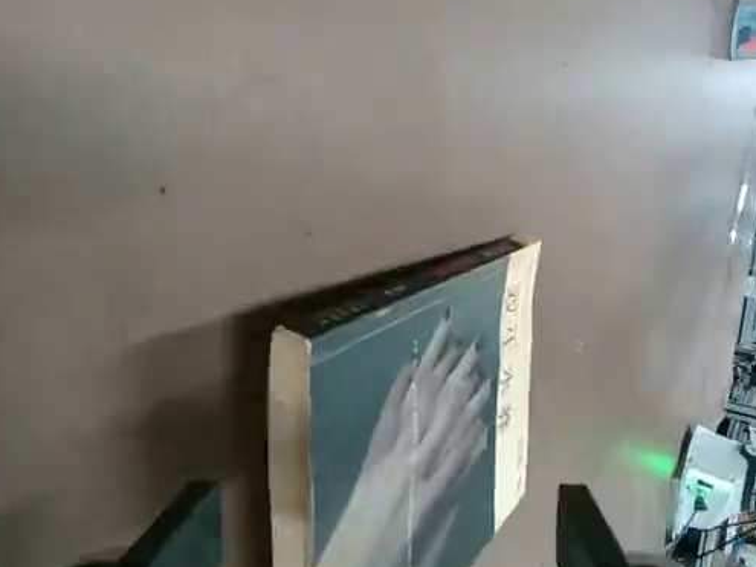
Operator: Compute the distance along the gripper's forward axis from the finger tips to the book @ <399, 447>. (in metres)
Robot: approximately 0.063 m
